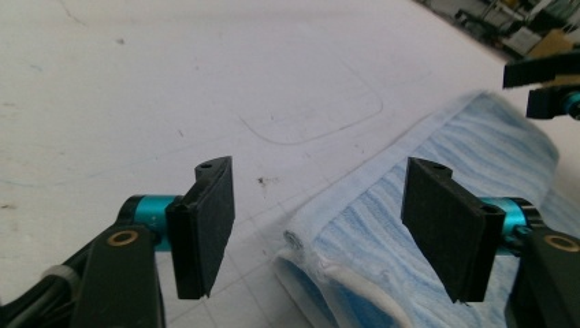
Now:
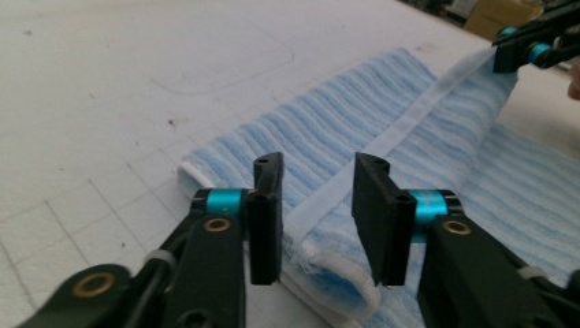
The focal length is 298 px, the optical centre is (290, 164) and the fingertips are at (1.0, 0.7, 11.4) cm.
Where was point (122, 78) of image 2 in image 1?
[211, 113]
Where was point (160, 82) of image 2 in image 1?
[249, 124]
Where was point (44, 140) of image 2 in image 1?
[132, 187]
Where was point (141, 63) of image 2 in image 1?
[230, 95]
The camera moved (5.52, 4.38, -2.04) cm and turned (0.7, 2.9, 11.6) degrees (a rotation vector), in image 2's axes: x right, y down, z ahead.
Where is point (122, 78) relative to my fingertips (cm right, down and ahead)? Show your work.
Same point in image 1: (211, 113)
Lens distortion: small
With the camera's turn undone = (211, 113) rotated by (-0.7, -2.9, -11.6) degrees = (186, 135)
Disparity in x = 186 − 122 = 64 px
Pixels from centre = 186 − 290 = -104 px
Depth = (focal length × move right − pixels from centre × move ahead) ÷ disparity = (298 × 5.52 − (-104) × (-2.04)) ÷ 64 = (1644.96 − 212.16) ÷ 64 = 1432.8 ÷ 64 = 22.4 cm
Right of the camera = (x − centre x) × depth ÷ focal length = (122 − 290) × 22.4 ÷ 298 = -12.6 cm
Down from the camera = (y − centre y) × depth ÷ focal length = (78 − 164) × 22.4 ÷ 298 = -6.5 cm
From the fingertips = (right, down, depth) − fingertips = (-12.6, -6.5, 22.4) − (1.0, 0.7, 11.4) = (-13.6, -7.2, 11.0) cm
Between the fingers? no
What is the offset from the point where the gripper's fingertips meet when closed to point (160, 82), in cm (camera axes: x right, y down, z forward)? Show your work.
Same point in image 1: (249, 124)
Lens distortion: small
With the camera's turn undone = (249, 124) rotated by (-0.7, -2.9, -11.6) degrees = (227, 138)
Disparity in x = 227 − 160 = 67 px
Pixels from centre = 227 − 290 = -63 px
Depth = (focal length × move right − pixels from centre × move ahead) ÷ disparity = (298 × 5.52 − (-63) × (-2.04)) ÷ 67 = (1644.96 − 128.52) ÷ 67 = 1516.44 ÷ 67 = 22.6 cm
Right of the camera = (x − centre x) × depth ÷ focal length = (160 − 290) × 22.6 ÷ 298 = -9.9 cm
Down from the camera = (y − centre y) × depth ÷ focal length = (82 − 164) × 22.6 ÷ 298 = -6.2 cm
From the fingertips = (right, down, depth) − fingertips = (-9.9, -6.2, 22.6) − (1.0, 0.7, 11.4) = (-10.9, -6.9, 11.2) cm
Between the fingers? no
